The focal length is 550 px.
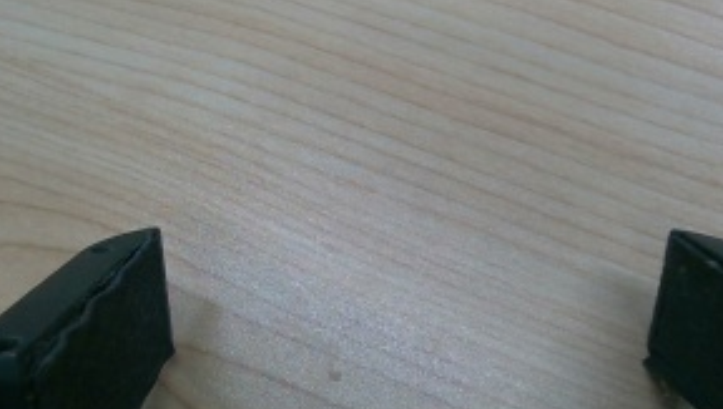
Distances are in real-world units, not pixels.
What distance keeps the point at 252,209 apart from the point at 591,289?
6.7 cm

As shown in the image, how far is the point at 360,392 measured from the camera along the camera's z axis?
93 millimetres

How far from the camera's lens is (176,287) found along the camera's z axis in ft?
0.338

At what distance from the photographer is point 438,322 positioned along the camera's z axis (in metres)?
0.098

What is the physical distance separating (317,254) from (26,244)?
59mm

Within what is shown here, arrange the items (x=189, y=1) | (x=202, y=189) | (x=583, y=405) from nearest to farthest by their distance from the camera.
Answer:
(x=583, y=405), (x=202, y=189), (x=189, y=1)

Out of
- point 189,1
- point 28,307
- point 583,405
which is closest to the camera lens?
point 28,307

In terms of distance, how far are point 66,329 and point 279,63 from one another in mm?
83

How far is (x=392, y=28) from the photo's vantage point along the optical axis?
0.131 metres

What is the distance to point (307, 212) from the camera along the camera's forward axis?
10.9 centimetres

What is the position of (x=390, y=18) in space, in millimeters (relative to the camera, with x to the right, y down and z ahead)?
(7, -45, 133)

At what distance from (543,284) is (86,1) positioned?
5.07 inches

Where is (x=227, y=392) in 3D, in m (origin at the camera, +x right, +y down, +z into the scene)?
(-0.023, 0.033, 0.094)

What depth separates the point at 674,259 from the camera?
0.081m

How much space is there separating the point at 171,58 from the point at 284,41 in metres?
0.027

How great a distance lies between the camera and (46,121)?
4.79 inches

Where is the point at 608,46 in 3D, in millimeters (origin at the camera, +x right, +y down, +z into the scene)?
(57, -37, 127)

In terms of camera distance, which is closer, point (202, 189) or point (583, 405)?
point (583, 405)

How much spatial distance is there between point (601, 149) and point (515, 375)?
0.051 m

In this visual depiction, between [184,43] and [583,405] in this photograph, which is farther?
[184,43]

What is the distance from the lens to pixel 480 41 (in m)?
0.129

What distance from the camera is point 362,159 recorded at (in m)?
0.115

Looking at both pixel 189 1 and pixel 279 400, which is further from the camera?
pixel 189 1
